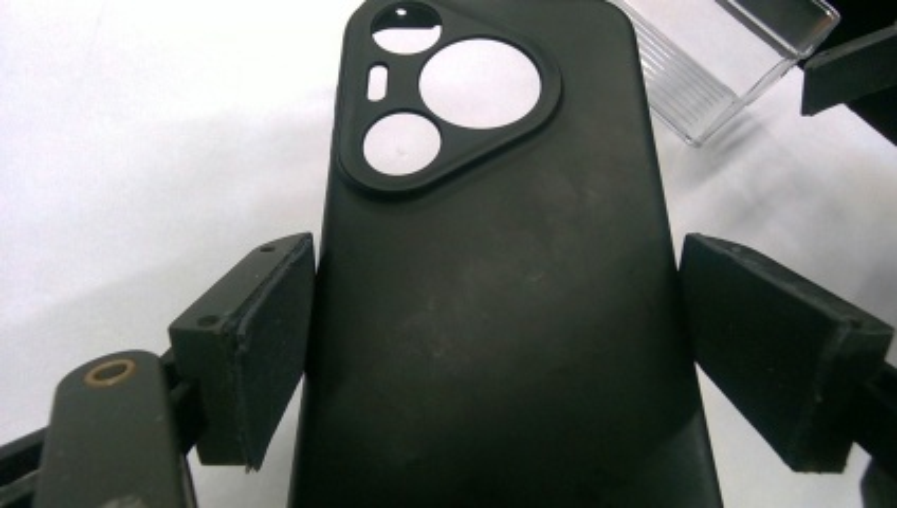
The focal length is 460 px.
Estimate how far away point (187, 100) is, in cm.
19.2
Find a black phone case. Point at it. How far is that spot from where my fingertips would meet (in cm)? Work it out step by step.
Where the fingertips would meet: pixel (489, 262), depth ~ 11.2 cm
Black phone case: pixel (502, 394), depth ~ 8.1 cm
Ahead = object depth - fingertip depth = 8.1 - 11.2 = -3.1 cm
Right of the fingertips ~ 0.0 cm
Down from the fingertips ~ 2.3 cm
Distance = sqrt(ahead**2 + right**2 + down**2) = sqrt((-3.1)**2 + 0.0**2 + 2.3**2) = 3.9 cm
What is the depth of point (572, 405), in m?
0.081
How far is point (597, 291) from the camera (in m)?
0.087
